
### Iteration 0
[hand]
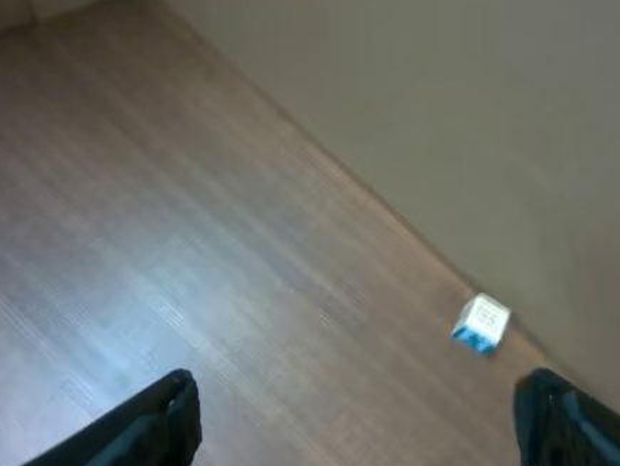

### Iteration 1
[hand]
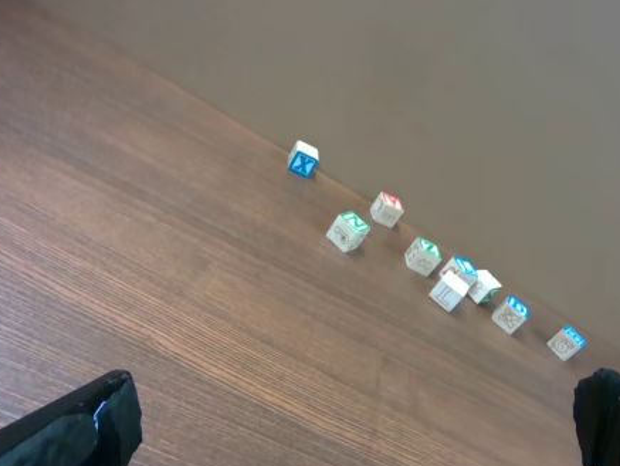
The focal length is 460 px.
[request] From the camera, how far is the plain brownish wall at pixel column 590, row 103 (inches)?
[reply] 20.1 inches
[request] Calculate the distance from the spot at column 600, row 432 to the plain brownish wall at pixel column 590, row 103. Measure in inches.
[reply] 21.5 inches
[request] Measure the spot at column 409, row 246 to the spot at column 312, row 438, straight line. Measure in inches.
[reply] 13.1 inches
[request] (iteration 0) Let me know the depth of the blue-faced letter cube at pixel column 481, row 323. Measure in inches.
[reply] 13.9 inches
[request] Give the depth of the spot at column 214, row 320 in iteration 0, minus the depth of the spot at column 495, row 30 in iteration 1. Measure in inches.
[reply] -5.5 inches
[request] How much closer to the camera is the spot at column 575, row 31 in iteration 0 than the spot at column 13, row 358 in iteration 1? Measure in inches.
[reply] 1.3 inches
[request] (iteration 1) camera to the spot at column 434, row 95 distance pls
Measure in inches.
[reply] 21.6 inches
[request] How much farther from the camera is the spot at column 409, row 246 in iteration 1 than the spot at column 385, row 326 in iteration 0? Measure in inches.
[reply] 8.0 inches
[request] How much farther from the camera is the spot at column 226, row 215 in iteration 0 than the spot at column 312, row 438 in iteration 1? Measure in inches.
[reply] 4.6 inches
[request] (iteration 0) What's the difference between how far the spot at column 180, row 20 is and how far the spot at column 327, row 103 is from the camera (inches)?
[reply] 4.2 inches
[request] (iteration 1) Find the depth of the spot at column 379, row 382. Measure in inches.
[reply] 14.1 inches
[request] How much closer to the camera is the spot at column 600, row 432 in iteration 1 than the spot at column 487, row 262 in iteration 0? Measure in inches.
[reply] 11.2 inches
